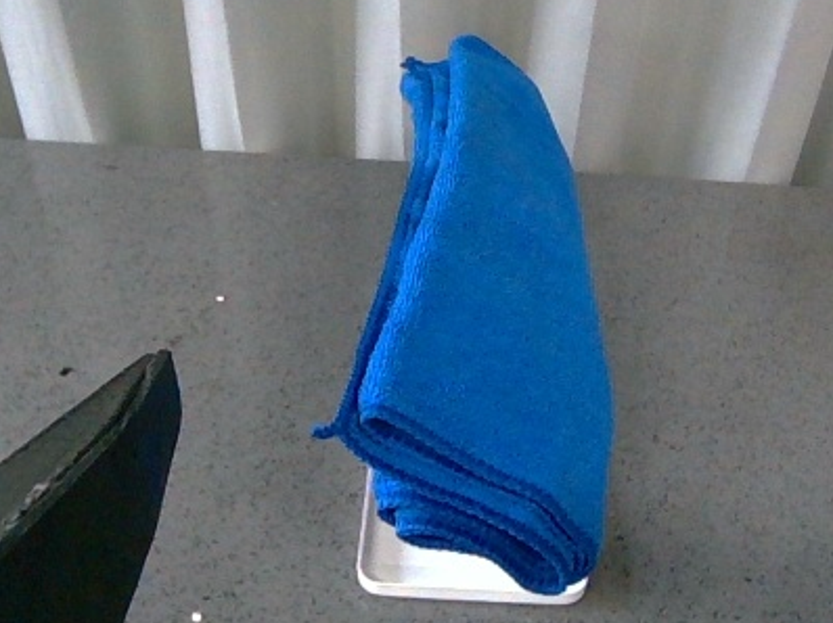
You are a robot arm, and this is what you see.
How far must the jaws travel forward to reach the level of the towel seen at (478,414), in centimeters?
13.8
